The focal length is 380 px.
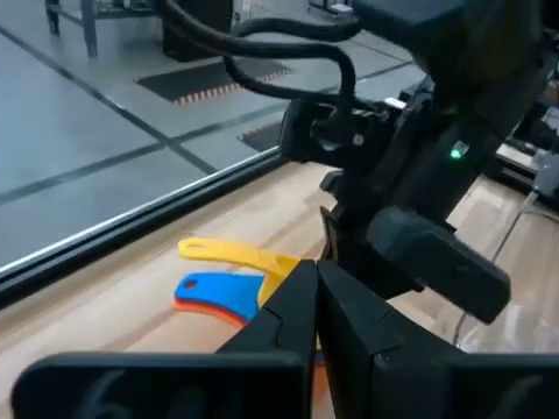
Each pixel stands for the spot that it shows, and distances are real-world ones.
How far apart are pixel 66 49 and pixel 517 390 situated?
3756mm

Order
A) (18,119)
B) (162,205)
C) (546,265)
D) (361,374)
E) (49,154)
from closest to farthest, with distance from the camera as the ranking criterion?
(361,374) → (162,205) → (546,265) → (49,154) → (18,119)

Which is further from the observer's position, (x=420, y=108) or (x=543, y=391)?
(x=420, y=108)

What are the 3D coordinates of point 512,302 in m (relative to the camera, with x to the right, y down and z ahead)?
(0.261, 0.103, 0.414)

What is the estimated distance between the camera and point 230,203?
465 millimetres

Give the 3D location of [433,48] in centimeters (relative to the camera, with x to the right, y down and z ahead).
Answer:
(6.5, -6.8, 15.8)

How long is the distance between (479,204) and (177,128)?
210.4cm

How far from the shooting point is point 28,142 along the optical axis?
1999 millimetres

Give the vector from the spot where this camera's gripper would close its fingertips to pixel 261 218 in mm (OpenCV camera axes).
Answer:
(-33, -10, 342)

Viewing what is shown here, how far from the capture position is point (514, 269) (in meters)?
0.459

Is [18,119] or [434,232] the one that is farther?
[18,119]

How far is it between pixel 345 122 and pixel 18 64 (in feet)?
10.855

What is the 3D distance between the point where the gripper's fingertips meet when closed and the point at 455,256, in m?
0.065

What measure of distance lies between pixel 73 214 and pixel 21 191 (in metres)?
0.296

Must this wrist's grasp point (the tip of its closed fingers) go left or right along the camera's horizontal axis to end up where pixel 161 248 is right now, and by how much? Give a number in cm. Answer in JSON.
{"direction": "left", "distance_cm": 13.2}

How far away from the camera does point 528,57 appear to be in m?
0.178

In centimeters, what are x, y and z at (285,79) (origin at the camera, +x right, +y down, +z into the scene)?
(5.8, -115.5, 336.4)

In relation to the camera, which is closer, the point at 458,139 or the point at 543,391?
the point at 543,391

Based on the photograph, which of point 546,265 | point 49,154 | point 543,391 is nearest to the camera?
point 543,391

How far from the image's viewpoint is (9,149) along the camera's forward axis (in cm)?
192.5

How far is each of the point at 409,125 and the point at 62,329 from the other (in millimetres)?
296

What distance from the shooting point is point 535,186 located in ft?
1.966

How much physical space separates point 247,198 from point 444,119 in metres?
0.310

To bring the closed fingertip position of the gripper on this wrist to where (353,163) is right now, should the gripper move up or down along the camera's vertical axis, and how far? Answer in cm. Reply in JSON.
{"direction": "up", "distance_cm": 4.6}

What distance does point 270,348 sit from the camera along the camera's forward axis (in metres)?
0.059

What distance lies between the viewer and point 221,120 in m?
2.571

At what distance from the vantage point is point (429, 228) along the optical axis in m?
0.146
